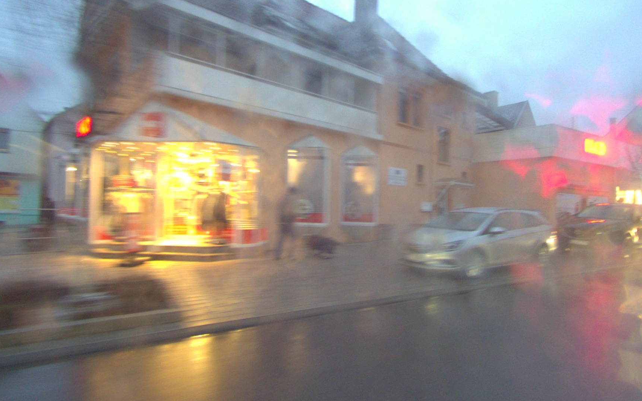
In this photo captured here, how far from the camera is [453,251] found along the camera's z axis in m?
7.55

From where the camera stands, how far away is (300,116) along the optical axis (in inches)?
463

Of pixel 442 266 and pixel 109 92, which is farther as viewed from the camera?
pixel 442 266

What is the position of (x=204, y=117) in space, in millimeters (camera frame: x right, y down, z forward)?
(-3165, -2150, 9869)

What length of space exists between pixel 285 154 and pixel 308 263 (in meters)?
4.21

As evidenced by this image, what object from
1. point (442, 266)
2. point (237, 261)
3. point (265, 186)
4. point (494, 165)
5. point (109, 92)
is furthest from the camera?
point (494, 165)

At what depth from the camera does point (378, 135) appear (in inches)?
564

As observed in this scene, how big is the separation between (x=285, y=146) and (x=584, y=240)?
9702mm

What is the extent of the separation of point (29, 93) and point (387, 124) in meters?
12.3

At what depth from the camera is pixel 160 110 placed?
8902mm

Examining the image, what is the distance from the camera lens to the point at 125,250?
8195 mm

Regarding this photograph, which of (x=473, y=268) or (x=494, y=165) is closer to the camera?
(x=473, y=268)

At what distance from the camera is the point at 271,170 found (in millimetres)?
11303

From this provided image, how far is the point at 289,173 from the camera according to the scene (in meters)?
11.6

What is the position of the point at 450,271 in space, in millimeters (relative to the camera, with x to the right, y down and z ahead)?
(2718, 1450, 7768)

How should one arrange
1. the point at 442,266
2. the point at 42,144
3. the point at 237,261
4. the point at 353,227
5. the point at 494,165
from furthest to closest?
1. the point at 42,144
2. the point at 494,165
3. the point at 353,227
4. the point at 237,261
5. the point at 442,266

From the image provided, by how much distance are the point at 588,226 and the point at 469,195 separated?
8.25m

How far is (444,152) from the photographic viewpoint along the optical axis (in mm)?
18340

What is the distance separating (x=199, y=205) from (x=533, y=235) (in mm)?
8443

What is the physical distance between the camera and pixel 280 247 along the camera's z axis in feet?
31.3

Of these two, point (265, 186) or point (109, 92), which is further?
point (265, 186)

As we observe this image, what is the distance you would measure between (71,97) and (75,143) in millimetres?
641

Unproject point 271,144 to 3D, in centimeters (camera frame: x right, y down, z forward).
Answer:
(-154, -168, 1131)
